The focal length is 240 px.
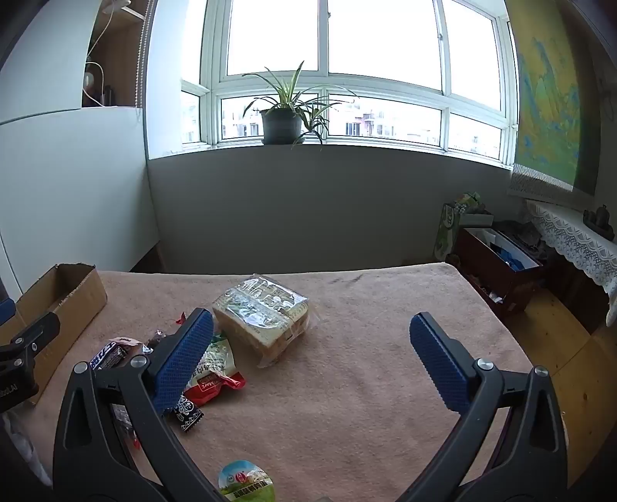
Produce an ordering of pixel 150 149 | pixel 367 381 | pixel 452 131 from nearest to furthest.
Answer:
1. pixel 367 381
2. pixel 150 149
3. pixel 452 131

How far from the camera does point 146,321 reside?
0.267 metres

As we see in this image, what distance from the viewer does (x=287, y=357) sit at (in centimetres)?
23.9

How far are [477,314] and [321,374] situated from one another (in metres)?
0.242

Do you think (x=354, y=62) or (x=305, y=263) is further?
(x=354, y=62)

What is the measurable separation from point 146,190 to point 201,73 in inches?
37.58

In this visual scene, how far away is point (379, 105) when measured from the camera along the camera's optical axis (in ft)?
4.353

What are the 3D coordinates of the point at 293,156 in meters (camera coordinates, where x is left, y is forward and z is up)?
(0.050, 0.720, 0.276)

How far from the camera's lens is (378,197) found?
0.793 metres

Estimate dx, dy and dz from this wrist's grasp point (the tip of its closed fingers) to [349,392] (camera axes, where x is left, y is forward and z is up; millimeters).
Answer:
(-38, 67, -108)

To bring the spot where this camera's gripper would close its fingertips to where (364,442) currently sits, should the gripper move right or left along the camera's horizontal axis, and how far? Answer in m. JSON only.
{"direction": "right", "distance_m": 0.045}

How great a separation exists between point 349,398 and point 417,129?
1694mm

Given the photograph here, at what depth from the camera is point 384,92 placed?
1258mm

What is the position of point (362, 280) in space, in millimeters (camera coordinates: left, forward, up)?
(-84, 368, -59)

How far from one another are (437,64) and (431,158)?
3.885 feet

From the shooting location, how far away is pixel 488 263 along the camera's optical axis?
1.884 feet

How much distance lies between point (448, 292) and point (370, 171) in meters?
0.531

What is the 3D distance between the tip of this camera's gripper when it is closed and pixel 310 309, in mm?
189

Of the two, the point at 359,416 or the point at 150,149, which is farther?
the point at 150,149

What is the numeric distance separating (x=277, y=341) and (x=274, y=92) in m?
1.467

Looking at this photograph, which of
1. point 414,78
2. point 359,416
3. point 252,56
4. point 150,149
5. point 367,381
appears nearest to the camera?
point 359,416

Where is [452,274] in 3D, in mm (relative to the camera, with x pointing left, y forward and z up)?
(-254, 366, -55)

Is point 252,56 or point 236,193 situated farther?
point 252,56

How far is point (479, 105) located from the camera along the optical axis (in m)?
1.254

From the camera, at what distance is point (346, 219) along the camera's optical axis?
2.691ft

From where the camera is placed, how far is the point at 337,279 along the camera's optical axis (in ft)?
1.216

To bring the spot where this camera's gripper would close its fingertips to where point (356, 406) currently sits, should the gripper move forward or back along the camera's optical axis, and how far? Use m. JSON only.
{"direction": "forward", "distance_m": 0.051}
